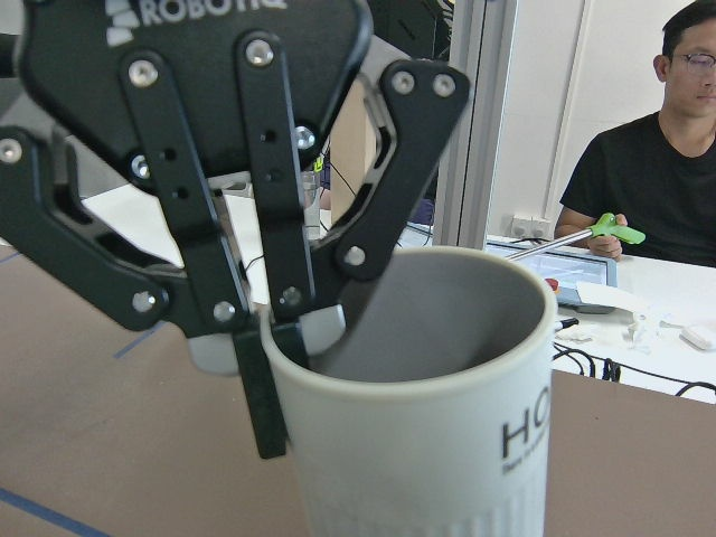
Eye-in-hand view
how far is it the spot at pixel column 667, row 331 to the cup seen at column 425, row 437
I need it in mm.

Around 982 millimetres

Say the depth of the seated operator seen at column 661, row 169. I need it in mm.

Around 1318 millimetres

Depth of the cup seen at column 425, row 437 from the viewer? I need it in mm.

Around 121 millimetres

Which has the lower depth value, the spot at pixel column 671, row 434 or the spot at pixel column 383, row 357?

The spot at pixel column 383, row 357

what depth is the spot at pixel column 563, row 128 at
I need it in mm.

Around 2278 millimetres

